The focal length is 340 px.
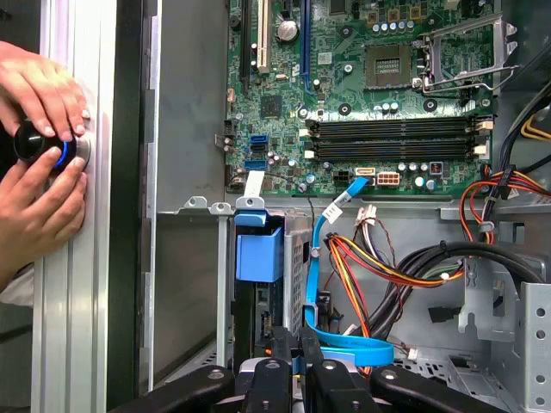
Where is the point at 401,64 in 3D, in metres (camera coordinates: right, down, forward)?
(0.114, -0.133, 0.305)

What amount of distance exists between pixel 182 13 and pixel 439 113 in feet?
0.771

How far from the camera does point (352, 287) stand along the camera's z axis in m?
0.257

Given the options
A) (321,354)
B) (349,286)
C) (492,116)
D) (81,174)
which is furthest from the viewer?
(81,174)

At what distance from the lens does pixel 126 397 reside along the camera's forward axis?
0.635 ft

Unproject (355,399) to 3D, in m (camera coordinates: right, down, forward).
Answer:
(0.021, 0.049, 0.087)

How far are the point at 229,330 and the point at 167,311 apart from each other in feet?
0.223

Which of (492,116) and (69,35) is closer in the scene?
(492,116)

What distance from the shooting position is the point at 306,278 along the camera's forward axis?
25.9cm

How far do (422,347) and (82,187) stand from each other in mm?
411

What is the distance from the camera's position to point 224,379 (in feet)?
0.333

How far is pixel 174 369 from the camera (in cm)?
25.2

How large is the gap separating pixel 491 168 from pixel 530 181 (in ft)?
0.115

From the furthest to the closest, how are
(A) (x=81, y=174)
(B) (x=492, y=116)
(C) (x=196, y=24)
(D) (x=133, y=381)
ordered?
(A) (x=81, y=174)
(C) (x=196, y=24)
(B) (x=492, y=116)
(D) (x=133, y=381)

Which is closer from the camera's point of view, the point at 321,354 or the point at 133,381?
the point at 321,354

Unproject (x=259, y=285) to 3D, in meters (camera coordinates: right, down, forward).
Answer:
(-0.009, 0.043, 0.196)

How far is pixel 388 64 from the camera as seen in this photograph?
0.309 meters

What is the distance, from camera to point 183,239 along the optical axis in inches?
10.88

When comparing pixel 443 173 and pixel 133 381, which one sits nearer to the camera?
pixel 133 381

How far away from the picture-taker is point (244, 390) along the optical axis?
10.5cm

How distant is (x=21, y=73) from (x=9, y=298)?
0.516m

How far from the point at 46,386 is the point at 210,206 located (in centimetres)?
33.4

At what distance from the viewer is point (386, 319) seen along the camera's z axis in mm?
257
